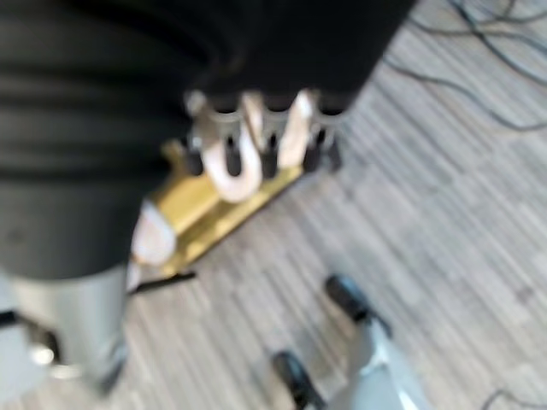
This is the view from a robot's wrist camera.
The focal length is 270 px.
Query: What's the distance to point (15, 86) from the camera position?
Result: Point (15, 86) sits about 0.051m away.
Query: Tell me how far it is between point (278, 377) and point (15, 86).
Result: Roughly 0.796m.
Query: What is the Euclidean distance between point (240, 268) and point (420, 27)?
Result: I'd say 0.766m.
Query: Is point (499, 201) nearer the camera than point (114, 334), or is it the reverse?
Result: The nearer one is point (114, 334).
Query: Check: point (278, 377) nearer than 0.3m to camera? True or false?
Result: false
